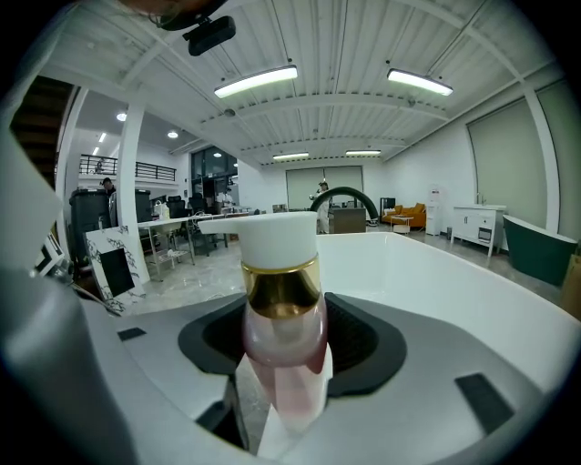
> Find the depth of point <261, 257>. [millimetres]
about 67 millimetres
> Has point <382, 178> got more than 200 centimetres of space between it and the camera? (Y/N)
Y
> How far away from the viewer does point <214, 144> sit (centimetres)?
about 286.9 centimetres
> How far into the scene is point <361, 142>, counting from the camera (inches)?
about 137.1 inches
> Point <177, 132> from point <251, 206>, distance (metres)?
about 5.003 metres
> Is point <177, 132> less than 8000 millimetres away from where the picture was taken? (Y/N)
Y
